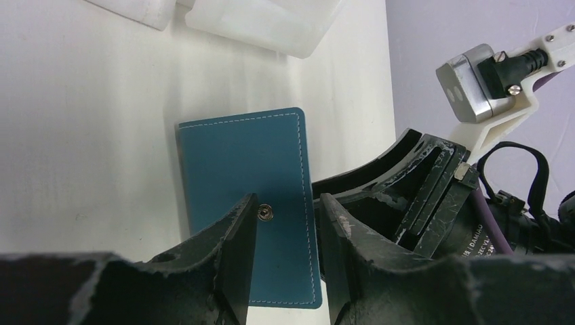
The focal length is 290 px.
farther object (the surface at 527,29 | the surface at 148,95) ... surface at 527,29
distance from camera to the card holder at 237,169 (centimeters) ... 15
more distant of the surface at 419,177 / the surface at 304,42 ... surface at 304,42
shallower of the surface at 200,92 and the surface at 64,69 ... surface at 64,69
the surface at 124,196 distance to camera (centimeters) ... 15
the surface at 304,42 → the card holder at 237,169 length (centimeters) ... 13
